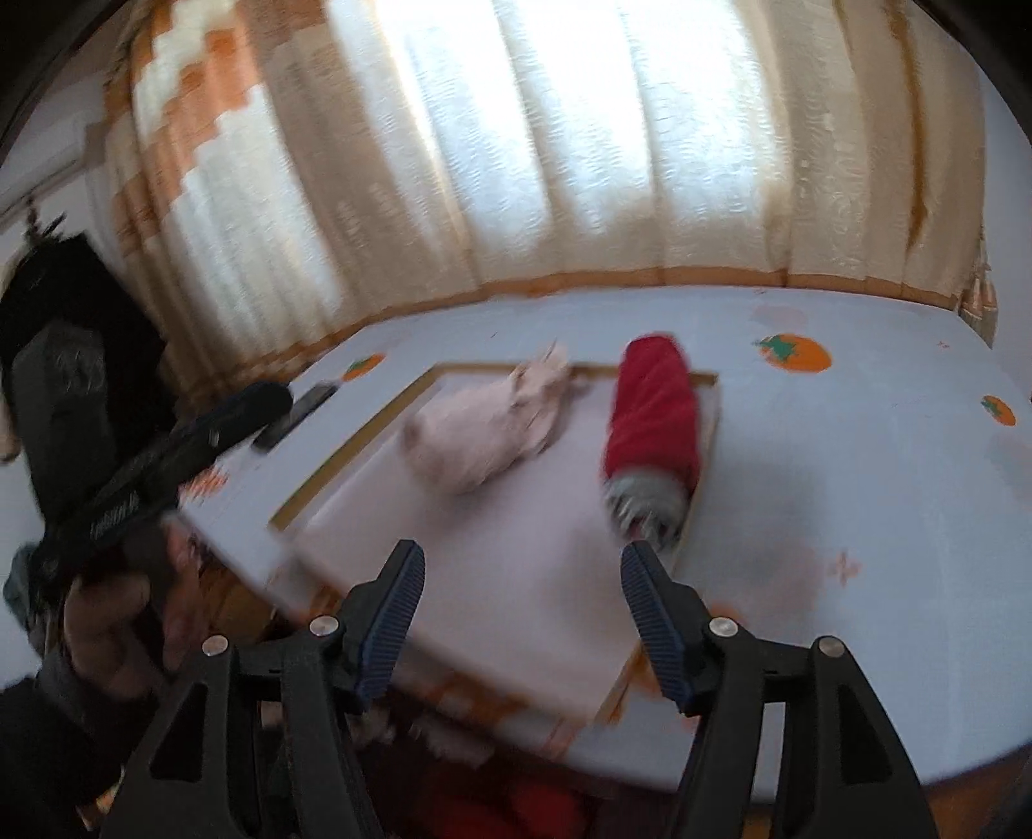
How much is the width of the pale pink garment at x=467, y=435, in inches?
approx. 2.4 in

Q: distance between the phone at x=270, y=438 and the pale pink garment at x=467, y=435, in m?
approx. 0.397 m

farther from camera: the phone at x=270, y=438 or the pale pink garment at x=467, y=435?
the phone

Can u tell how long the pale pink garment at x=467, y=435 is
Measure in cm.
approx. 13.3 cm

